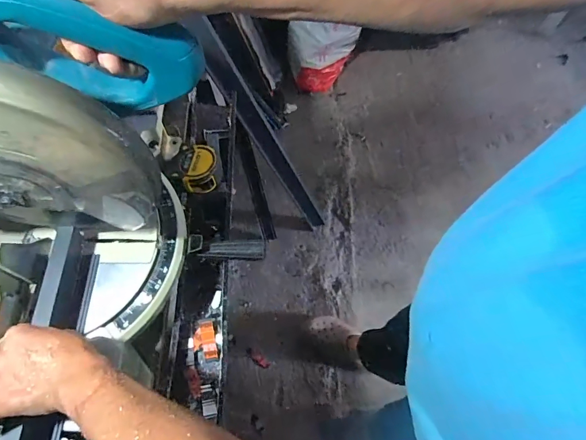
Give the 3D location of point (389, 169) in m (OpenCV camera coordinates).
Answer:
(0.397, -0.215, 1.748)

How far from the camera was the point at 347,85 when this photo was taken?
1872 mm

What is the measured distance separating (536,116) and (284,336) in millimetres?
1402

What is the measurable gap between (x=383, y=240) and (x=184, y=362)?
1118mm

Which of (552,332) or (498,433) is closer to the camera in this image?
(552,332)

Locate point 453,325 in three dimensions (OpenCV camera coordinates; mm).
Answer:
(140, 94, 381)

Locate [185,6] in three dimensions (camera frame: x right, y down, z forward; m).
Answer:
(-0.081, -0.159, 0.280)

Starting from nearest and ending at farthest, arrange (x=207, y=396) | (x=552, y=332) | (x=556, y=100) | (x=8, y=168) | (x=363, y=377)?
(x=552, y=332) < (x=8, y=168) < (x=207, y=396) < (x=363, y=377) < (x=556, y=100)

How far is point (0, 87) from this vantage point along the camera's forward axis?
0.25 m

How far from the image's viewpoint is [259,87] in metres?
1.77

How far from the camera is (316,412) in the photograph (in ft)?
4.15

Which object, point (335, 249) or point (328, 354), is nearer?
point (328, 354)

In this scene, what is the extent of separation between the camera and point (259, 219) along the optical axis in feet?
4.98

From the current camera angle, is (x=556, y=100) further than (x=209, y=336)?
Yes

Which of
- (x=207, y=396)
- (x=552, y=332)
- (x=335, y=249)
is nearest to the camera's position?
(x=552, y=332)

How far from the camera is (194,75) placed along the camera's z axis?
0.35 m

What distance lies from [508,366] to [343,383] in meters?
1.09

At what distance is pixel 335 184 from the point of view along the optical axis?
1.63 metres

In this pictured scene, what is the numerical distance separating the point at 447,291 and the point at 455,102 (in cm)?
168.6

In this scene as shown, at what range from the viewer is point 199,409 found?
53.5 cm

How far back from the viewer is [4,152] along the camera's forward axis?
0.978ft

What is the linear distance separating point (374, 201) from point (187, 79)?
1.37 meters

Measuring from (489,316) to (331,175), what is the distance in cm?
134.3
